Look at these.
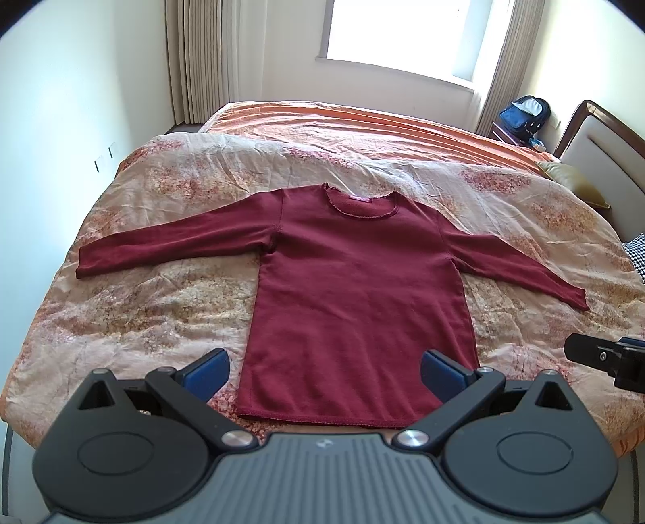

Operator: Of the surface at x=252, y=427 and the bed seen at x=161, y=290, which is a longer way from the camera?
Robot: the bed seen at x=161, y=290
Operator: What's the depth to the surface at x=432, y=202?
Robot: about 0.762 m
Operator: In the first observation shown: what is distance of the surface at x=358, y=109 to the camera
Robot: about 1.393 m
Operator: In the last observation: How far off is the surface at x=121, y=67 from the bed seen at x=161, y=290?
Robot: about 1.918 m
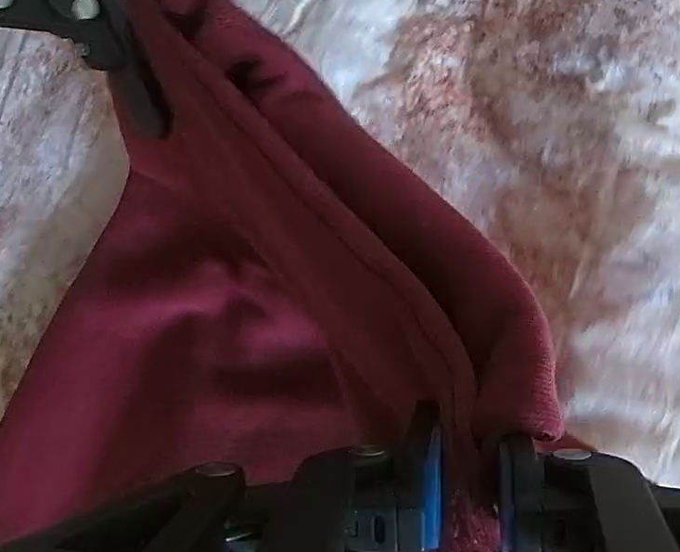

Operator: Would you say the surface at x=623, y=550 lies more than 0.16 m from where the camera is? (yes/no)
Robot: no
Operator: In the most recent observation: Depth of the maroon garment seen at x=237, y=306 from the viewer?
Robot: about 0.317 m
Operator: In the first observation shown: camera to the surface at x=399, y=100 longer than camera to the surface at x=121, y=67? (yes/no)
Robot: yes
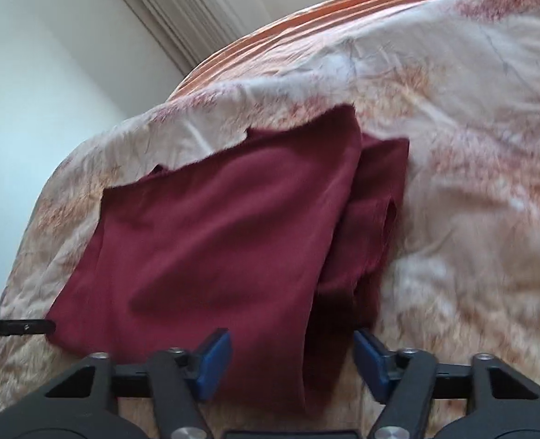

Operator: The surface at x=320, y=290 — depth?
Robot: about 0.205 m
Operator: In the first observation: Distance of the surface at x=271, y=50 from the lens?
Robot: about 1.960 m
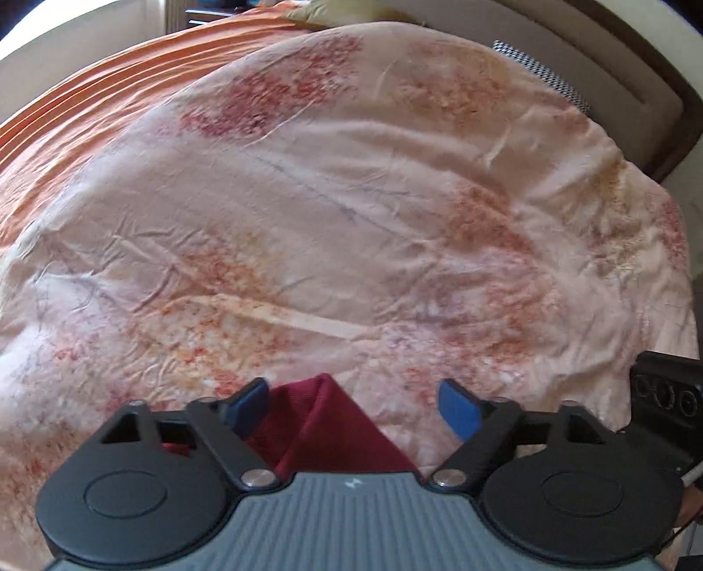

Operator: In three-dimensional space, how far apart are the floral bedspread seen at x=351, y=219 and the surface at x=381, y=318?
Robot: about 0.089 m
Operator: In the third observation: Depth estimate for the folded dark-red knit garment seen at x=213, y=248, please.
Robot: about 0.297 m
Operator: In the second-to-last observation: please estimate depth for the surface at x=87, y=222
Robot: about 0.543 m
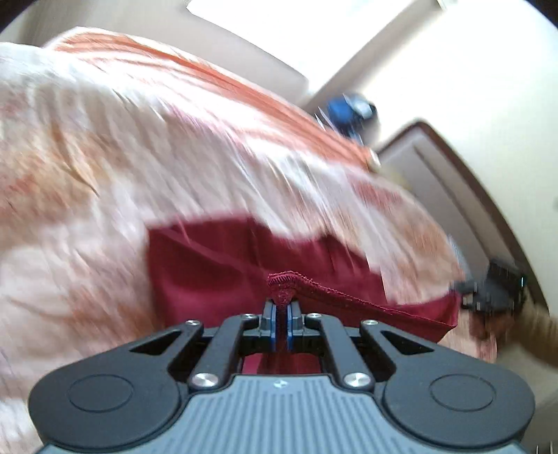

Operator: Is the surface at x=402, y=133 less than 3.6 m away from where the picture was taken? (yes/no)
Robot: yes
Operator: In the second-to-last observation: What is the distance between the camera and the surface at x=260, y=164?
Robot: about 0.272 m
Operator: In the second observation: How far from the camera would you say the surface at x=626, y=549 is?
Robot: about 0.066 m
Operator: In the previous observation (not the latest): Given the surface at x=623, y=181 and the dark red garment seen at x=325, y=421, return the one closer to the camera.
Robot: the dark red garment seen at x=325, y=421
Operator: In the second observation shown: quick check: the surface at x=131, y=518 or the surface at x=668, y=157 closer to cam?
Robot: the surface at x=131, y=518
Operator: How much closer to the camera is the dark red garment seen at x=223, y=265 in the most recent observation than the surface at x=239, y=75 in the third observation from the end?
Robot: 0.738 m
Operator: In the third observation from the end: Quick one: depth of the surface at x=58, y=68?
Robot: about 1.623 m
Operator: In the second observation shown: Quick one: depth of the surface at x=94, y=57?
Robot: about 0.199 m
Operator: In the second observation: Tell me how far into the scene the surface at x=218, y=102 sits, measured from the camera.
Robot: about 0.190 m
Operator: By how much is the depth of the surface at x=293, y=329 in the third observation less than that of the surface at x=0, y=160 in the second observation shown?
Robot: 0.174 m
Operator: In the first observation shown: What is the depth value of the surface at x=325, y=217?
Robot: about 0.639 m
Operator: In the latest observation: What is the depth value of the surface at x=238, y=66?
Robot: about 1.979 m
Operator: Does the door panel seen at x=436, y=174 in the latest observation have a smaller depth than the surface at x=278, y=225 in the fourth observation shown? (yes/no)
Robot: no
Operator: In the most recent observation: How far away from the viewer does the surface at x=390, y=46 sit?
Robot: about 1.991 m
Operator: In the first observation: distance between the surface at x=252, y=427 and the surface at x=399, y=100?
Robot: about 2.826 m
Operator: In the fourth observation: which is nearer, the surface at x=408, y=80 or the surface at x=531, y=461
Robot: the surface at x=531, y=461
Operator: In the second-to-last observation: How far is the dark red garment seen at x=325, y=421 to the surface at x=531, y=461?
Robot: about 0.122 m
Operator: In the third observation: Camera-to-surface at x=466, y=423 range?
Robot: about 0.050 m
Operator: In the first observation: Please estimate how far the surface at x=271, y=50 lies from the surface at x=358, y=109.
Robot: about 1.339 m
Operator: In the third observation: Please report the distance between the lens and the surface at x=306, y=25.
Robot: about 1.013 m
